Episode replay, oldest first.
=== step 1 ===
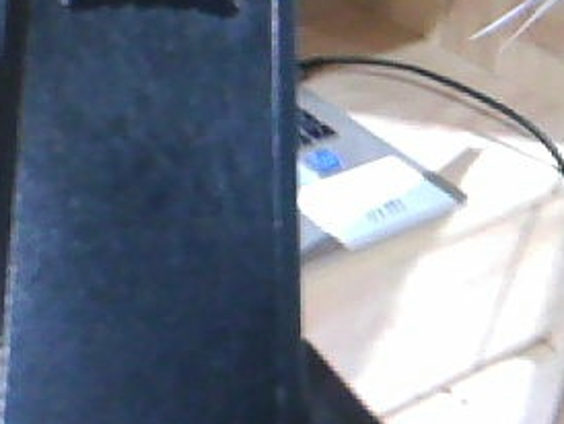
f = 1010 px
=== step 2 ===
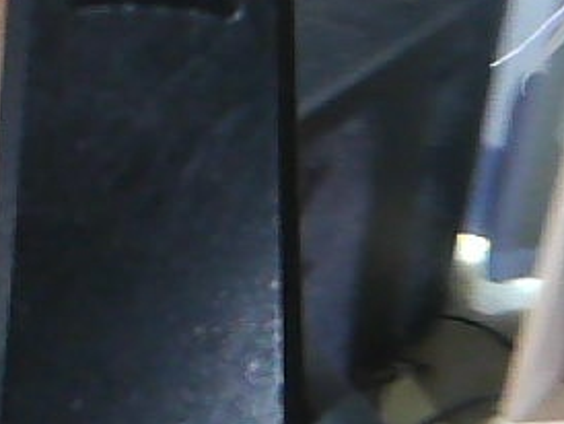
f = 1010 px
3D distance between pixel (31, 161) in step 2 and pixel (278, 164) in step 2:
1 in.
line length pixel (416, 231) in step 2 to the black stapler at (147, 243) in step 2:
54 in.
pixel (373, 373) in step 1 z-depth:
25 in.
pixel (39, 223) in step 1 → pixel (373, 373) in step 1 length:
22 in.
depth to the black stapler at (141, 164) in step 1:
4 in.
